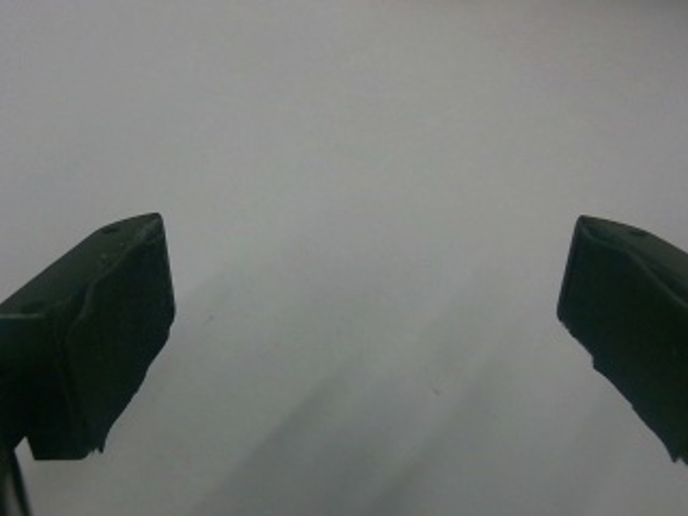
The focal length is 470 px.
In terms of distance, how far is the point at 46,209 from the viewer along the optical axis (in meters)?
0.17

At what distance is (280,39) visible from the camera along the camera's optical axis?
0.826 ft

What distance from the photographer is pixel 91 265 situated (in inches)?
2.88

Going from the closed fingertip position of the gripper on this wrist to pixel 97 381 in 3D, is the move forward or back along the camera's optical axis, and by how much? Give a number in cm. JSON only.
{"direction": "back", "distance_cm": 4.3}

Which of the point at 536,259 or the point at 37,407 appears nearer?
the point at 37,407

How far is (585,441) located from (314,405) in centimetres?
7.7

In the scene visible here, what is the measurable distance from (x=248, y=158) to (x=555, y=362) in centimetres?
13.7

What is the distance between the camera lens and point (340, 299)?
0.15 metres

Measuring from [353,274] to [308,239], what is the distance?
2.2cm

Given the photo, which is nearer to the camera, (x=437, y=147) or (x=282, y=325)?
(x=282, y=325)

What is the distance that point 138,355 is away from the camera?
82 millimetres

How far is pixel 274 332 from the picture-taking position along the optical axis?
0.480 ft

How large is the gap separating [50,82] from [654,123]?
0.29 m

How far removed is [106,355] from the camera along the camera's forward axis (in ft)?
0.24

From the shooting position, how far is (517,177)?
19.4 centimetres

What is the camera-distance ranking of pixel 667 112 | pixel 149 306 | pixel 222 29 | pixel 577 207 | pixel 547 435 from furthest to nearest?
pixel 222 29 > pixel 667 112 > pixel 577 207 > pixel 547 435 > pixel 149 306

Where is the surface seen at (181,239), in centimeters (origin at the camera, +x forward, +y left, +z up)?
(16.5, 5.8, 0.7)

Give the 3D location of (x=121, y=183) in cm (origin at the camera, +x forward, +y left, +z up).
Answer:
(18.0, 8.7, 2.9)

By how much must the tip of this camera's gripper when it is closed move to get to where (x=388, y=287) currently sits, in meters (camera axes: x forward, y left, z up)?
(0.046, -0.007, -0.003)

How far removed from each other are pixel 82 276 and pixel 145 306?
15mm

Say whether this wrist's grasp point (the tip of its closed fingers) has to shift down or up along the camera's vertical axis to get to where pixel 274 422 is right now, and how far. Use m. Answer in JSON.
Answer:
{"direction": "down", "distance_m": 0.040}

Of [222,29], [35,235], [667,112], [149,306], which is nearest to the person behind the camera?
[149,306]

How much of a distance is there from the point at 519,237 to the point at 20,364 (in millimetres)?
159

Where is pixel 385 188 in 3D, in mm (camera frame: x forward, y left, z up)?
(186, -17, 28)

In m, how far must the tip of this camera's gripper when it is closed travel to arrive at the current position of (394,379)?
0.04

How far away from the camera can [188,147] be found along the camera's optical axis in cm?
19.5

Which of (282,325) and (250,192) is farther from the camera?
(250,192)
